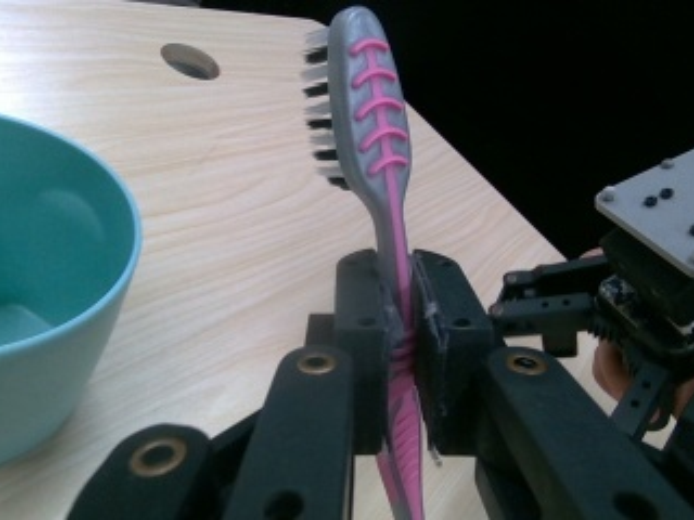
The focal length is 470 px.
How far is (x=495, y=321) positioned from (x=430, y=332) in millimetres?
168

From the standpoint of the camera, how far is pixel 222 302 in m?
0.265

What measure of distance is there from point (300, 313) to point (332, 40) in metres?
0.213

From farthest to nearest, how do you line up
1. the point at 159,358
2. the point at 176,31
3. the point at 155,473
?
the point at 176,31
the point at 159,358
the point at 155,473

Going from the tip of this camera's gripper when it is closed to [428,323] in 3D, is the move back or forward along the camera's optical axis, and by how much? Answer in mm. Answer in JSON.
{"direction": "back", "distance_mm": 29}

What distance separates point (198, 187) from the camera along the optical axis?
313 millimetres

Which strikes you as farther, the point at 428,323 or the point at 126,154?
the point at 126,154

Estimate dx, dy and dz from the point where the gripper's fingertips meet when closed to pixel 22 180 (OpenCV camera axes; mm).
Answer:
(-122, -35, 49)

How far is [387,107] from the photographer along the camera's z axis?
91mm

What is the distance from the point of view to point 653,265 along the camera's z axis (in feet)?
0.621

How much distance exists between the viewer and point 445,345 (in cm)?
7.7

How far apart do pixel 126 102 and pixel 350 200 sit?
0.584ft

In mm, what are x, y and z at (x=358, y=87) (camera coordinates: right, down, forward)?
(2, -33, 89)

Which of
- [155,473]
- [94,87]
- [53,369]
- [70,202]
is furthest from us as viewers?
[94,87]

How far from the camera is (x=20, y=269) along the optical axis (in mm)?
189

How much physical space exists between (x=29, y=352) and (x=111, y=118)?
24.8 cm

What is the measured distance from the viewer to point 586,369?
15.46 inches

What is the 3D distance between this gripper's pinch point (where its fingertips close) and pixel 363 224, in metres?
0.262

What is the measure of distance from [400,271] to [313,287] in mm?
214

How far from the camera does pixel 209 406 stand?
8.88 inches

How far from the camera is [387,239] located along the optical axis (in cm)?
9.4

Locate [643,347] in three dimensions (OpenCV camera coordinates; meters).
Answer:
(0.132, 0.039, 0.208)

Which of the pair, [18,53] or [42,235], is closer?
[42,235]

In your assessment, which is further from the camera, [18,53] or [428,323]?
[18,53]

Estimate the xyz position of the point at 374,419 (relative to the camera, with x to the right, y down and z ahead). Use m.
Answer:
(0.005, 0.027, 0.080)

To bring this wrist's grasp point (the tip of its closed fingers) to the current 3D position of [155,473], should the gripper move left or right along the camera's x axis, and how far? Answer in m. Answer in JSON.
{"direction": "left", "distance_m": 0.032}

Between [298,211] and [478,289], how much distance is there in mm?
164
